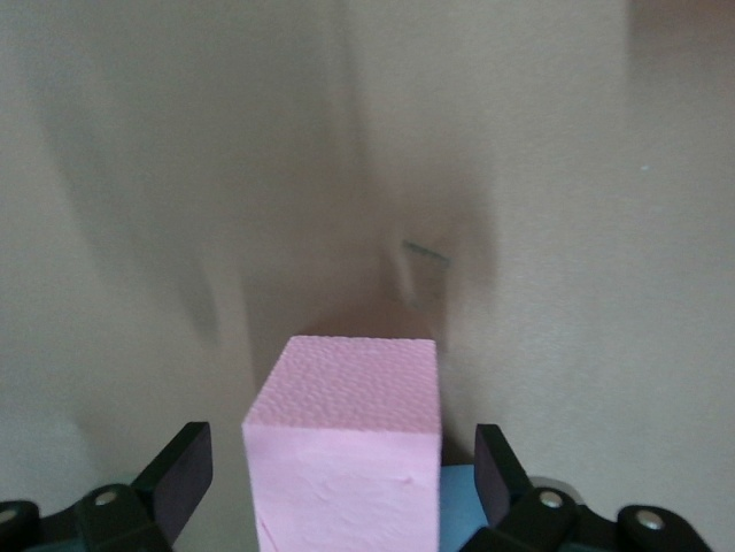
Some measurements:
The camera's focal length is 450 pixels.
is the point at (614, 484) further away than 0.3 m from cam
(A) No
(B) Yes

A

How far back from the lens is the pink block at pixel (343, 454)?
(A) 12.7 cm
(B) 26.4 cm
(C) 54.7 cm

A

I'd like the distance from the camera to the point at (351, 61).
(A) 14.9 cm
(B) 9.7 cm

A

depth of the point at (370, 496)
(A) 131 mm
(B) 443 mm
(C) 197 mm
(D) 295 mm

A

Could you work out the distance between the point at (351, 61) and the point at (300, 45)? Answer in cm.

1.8 cm

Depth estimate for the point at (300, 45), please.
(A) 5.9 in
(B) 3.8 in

A

